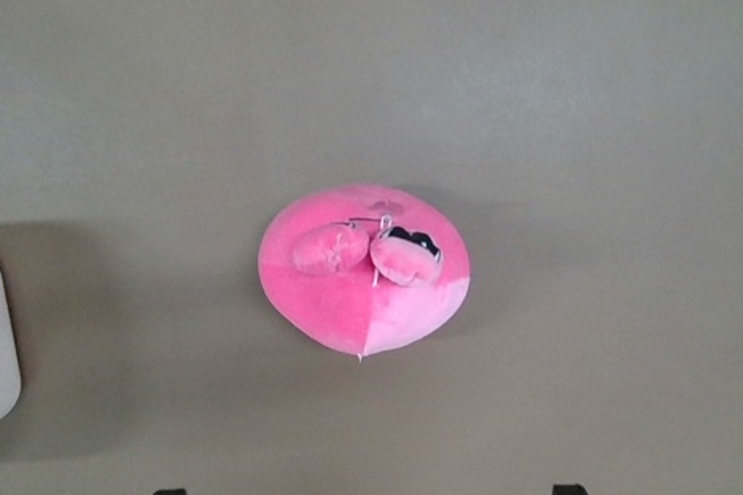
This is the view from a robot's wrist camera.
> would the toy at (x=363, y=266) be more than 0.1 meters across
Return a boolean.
true
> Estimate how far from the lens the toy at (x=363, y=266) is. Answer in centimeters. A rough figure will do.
approximately 48 centimeters
